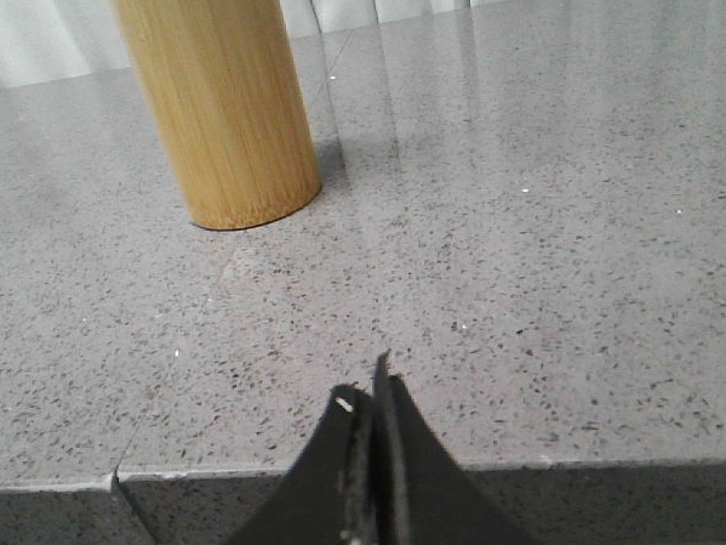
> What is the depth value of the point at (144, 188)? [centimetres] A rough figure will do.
40 cm.
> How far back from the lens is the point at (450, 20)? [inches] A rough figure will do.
26 in.
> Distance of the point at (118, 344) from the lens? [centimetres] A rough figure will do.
26 cm.
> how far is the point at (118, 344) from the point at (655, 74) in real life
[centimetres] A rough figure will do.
37 cm.
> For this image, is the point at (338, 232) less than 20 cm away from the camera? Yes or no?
No.
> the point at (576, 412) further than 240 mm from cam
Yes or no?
No.
